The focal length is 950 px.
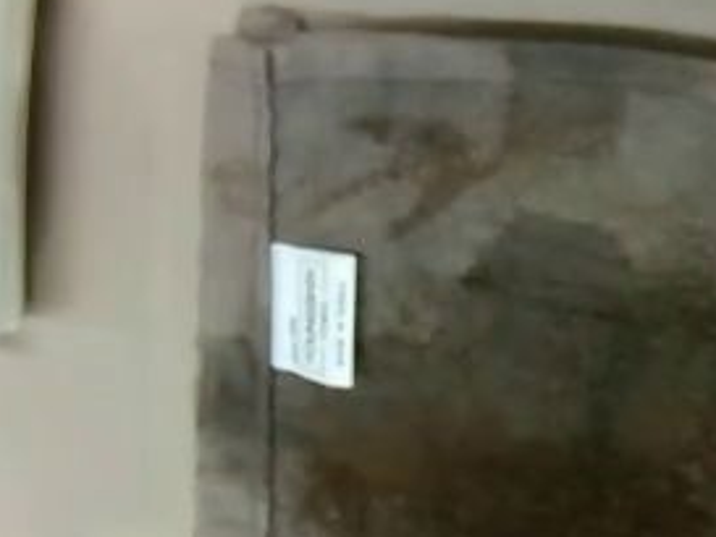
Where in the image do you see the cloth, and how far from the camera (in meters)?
(559, 459), 0.205 meters

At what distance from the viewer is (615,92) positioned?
0.186m

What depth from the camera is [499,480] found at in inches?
8.33

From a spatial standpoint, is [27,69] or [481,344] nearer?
[481,344]

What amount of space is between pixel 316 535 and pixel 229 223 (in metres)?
0.080

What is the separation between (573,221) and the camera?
7.65 inches

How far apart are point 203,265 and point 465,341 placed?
0.220 ft

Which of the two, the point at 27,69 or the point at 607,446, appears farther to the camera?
the point at 27,69

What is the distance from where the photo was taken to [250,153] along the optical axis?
0.219 metres

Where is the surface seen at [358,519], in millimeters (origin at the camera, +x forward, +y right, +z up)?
(229, -1, -61)

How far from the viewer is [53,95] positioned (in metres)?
0.260

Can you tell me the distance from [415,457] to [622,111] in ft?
0.301

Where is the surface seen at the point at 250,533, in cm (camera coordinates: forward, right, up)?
(24.2, -2.9, -6.8)

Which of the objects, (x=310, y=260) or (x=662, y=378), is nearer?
(x=662, y=378)

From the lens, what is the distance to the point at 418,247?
20.8 cm

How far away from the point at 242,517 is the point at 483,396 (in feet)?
0.249

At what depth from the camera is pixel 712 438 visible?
189 mm

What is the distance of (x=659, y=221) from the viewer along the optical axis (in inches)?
7.35
